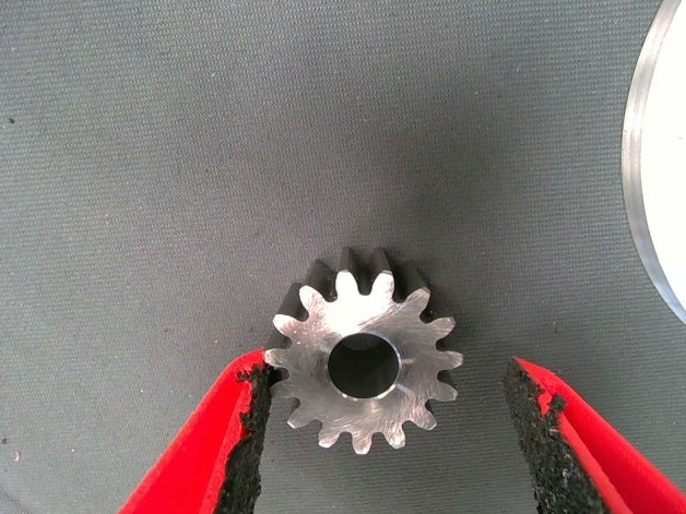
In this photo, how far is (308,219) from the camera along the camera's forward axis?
0.103 meters

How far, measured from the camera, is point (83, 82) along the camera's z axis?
9.7 cm

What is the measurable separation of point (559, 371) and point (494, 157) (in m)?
0.060

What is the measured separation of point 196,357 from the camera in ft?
0.367

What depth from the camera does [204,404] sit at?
0.075 meters

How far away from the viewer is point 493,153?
10.0cm

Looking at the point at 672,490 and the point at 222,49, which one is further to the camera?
the point at 222,49

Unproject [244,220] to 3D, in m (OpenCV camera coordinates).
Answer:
(-0.024, -0.009, 0.104)

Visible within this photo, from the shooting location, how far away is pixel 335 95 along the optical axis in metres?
0.097

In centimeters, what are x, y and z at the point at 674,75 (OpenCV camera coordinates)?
(7.1, -3.9, 8.9)

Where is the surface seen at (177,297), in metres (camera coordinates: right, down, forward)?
(-0.042, 0.010, 0.108)

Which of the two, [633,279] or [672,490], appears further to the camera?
[633,279]

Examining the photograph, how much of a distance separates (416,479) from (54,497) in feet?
0.344

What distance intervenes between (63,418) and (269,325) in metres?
0.064

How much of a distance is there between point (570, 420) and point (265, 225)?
0.248ft

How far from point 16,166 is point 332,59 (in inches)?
3.10

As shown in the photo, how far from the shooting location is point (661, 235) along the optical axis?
0.317 ft

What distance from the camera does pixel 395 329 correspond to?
85 millimetres

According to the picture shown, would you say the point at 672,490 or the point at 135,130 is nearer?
the point at 672,490

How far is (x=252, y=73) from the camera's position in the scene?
9.6cm
